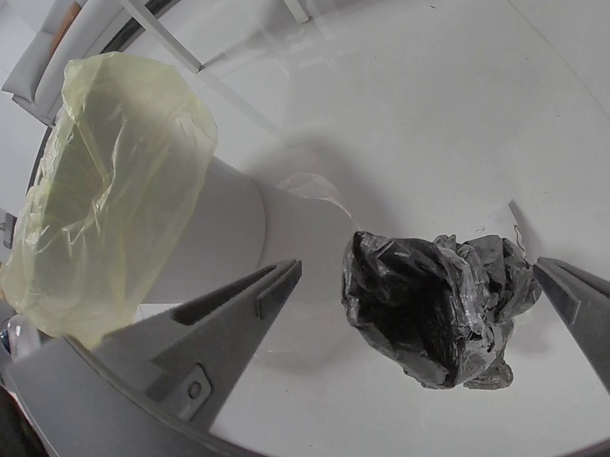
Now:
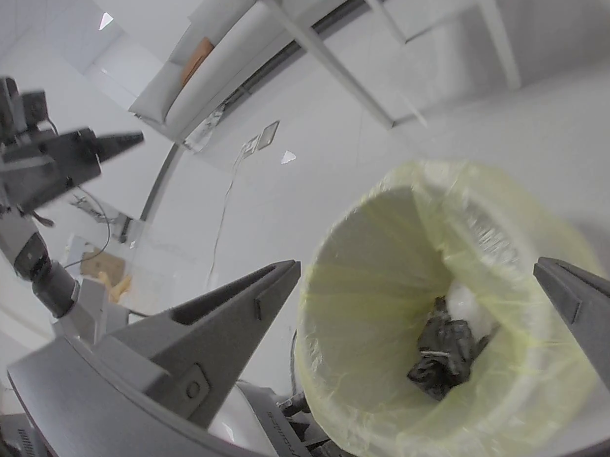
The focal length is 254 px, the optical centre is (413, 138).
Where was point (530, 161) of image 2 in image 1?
[291, 86]
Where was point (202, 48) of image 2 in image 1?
[71, 14]
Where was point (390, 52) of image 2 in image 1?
[224, 3]
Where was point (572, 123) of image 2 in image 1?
[340, 47]
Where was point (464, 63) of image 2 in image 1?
[274, 6]
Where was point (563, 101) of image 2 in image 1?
[340, 28]
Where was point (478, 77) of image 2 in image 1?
[279, 16]
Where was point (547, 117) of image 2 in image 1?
[319, 44]
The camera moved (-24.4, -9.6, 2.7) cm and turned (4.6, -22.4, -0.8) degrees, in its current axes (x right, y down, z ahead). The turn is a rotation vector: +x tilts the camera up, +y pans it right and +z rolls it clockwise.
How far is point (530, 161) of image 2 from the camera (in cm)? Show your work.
Same point in image 1: (291, 86)
Lens distortion: too large to triangulate
Estimated depth ≈ 42.7 cm
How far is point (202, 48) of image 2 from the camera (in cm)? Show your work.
Same point in image 1: (71, 14)
Lens distortion: too large to triangulate
Estimated depth ≈ 176.9 cm
